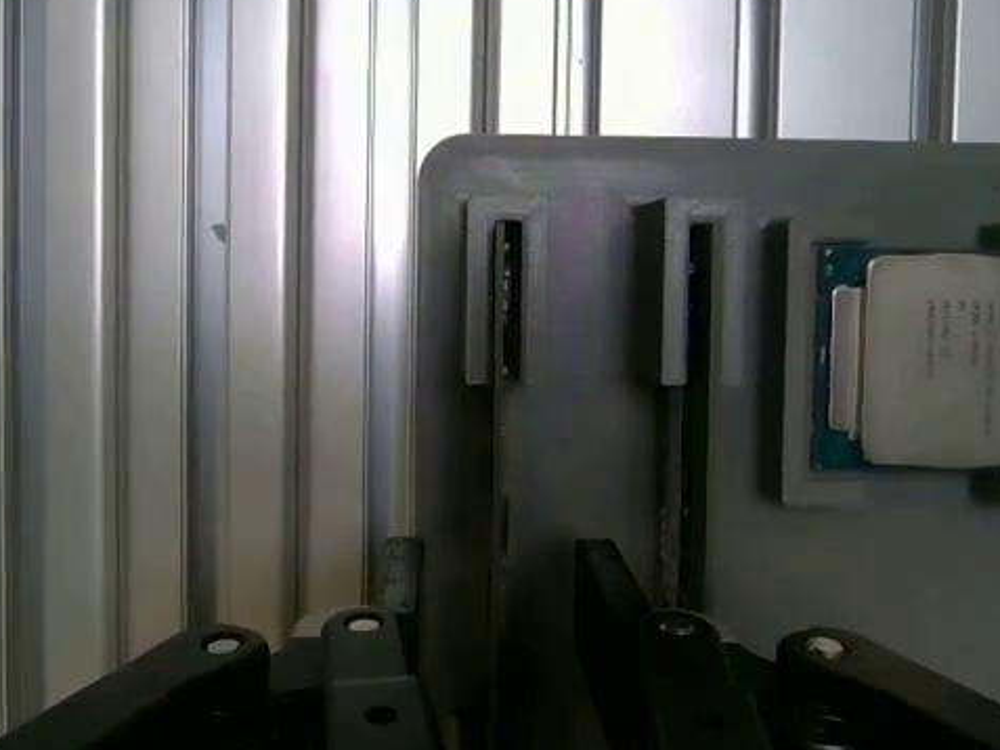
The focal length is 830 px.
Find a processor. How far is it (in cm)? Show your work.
Location: (942, 355)
Edge pixels: (943, 467), (946, 251)
Size in the image = √((946 − 943)² + (467 − 251)²) = 216 px
Real size ≈ 4.3 cm
Depth = focal length × real size ÷ size in the image = 830 × 4.3 ÷ 216 = 16.5 cm
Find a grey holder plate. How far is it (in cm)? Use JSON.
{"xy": [596, 346], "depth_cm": 17.4}
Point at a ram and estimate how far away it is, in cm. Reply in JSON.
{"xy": [506, 306], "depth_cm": 15.4}
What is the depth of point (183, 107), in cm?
17.8
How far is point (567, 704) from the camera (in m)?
0.18
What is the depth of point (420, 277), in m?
0.18
